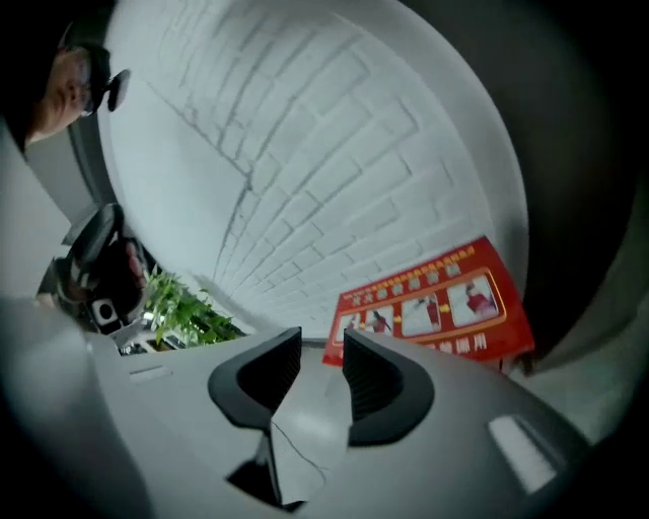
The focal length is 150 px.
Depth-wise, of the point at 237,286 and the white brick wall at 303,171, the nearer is the white brick wall at 303,171.
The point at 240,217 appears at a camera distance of 436 millimetres.
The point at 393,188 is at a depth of 253 millimetres.
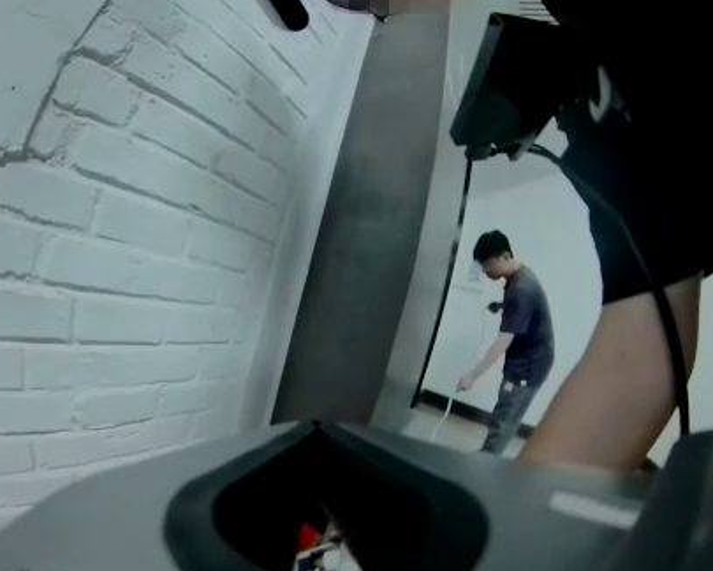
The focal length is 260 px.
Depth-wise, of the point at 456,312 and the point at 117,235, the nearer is the point at 117,235.
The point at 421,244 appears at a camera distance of 456 millimetres.
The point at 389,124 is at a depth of 489 millimetres.
